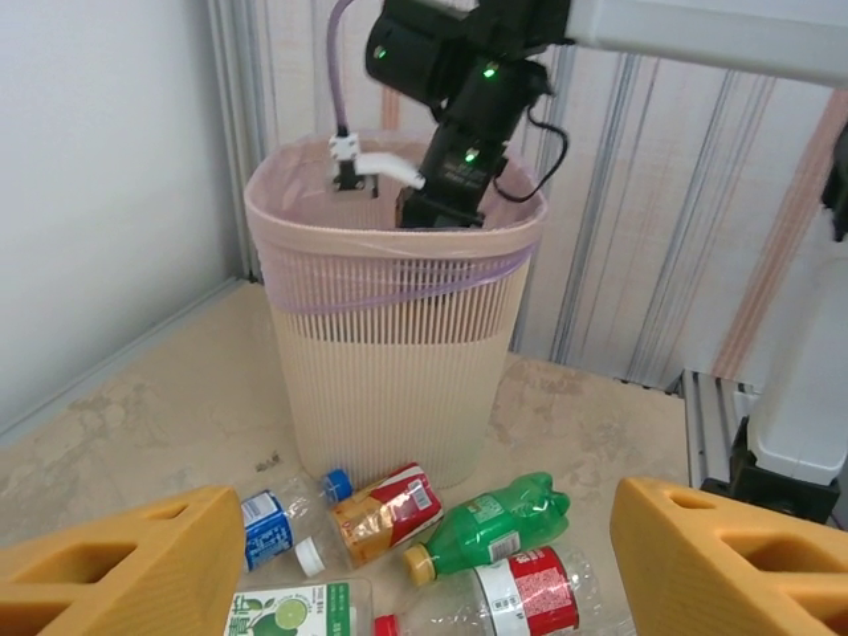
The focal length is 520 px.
**Question:** Output the position of the white label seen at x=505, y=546 minus the position of the fingertips, along camera axes x right, y up, z forward, in centimeters.
**Answer:** (7.3, -16.3, 34.4)

**Question:** In the camera's frame, with x right, y up, z forward, what is the (x, y, z) position of the green bottle in centimeters?
**Answer:** (8.9, -17.8, 45.1)

